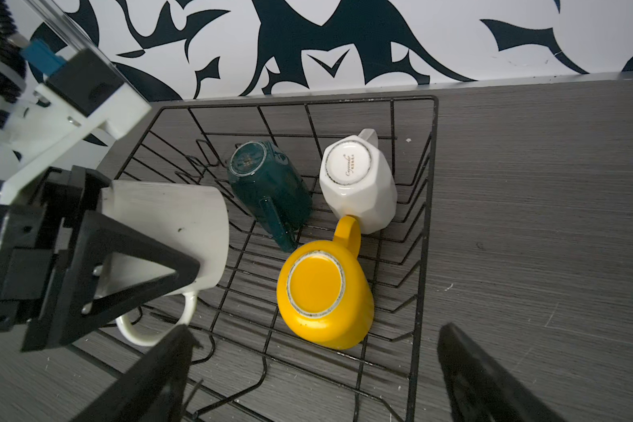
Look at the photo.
Q1. width of the teal mug @ [265, 180]?
(a) 0.7 in
(b) 5.8 in
(c) 2.8 in
(d) 1.4 in
A1. (c) 2.8 in

Q2. Would you mind estimating how wide the white mug @ [356, 175] is?
(a) 1.4 in
(b) 2.8 in
A2. (b) 2.8 in

Q3. Length of the teal mug @ [265, 180]?
(a) 5.0 in
(b) 2.3 in
A3. (a) 5.0 in

Q4. How much length does the white mug @ [356, 175] have?
(a) 4.3 in
(b) 2.2 in
(c) 3.0 in
A4. (a) 4.3 in

Q5. Please tell me the depth of the white mug @ [356, 175] as seen from the camera.
(a) 22.6 in
(b) 10.3 in
(c) 4.7 in
A5. (b) 10.3 in

Q6. So how far away from us is the yellow mug @ [324, 293] in this picture?
(a) 2.0 in
(b) 8.9 in
(c) 1.0 in
(d) 4.2 in
A6. (b) 8.9 in

